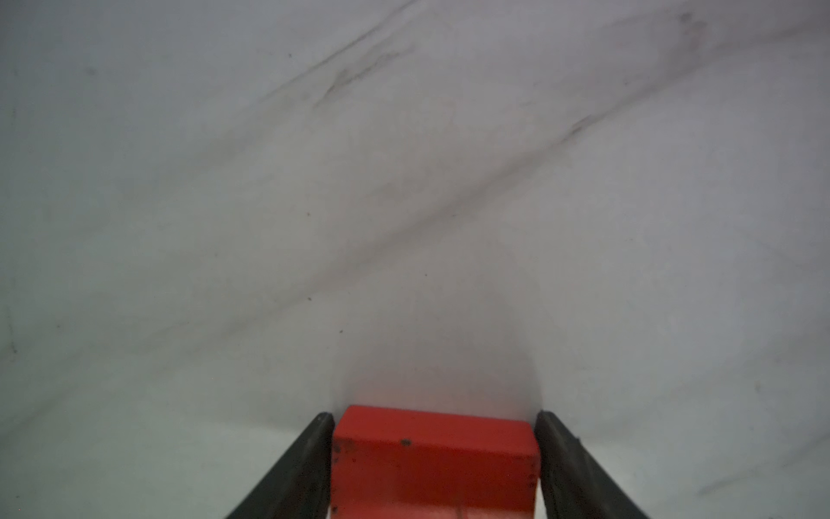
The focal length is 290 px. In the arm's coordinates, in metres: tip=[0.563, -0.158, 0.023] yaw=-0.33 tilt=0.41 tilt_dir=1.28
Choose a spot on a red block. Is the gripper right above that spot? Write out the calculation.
Red block: at (433, 459)
Going straight down, the gripper lands at: (429, 425)
Offset right in the picture ~ 0.002 m
Offset up in the picture ~ 0.002 m
Picture right, in the arm's axes = (cos(yaw), sin(yaw)) = (cos(-0.33), sin(-0.33)) = (0.946, -0.324)
Picture up, in the arm's axes = (-sin(yaw), cos(yaw)) = (0.324, 0.946)
Move = offset right * picture right + offset up * picture up = 0.002 * (0.946, -0.324) + 0.002 * (0.324, 0.946) = (0.003, 0.001) m
Target = tip + move = (0.563, -0.158) + (0.003, 0.001) = (0.566, -0.157) m
Length of the move = sqrt(0.003**2 + 0.001**2) = 0.003 m
Lined up (within 0.02 m)? 0.003 < 0.02, so yes
